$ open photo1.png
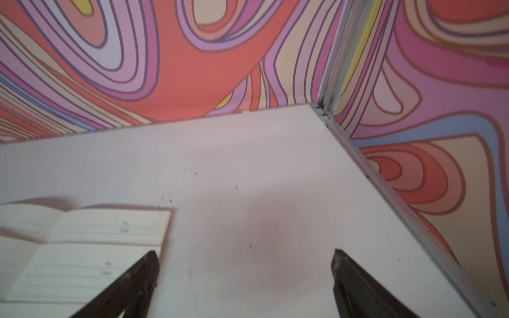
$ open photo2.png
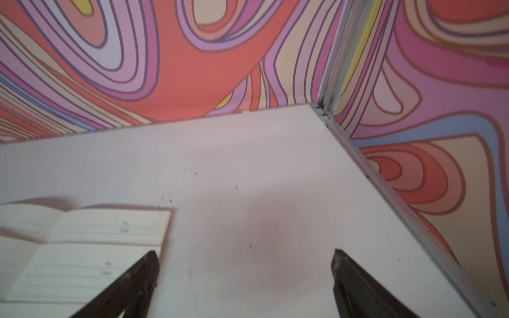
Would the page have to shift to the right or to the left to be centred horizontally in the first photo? right
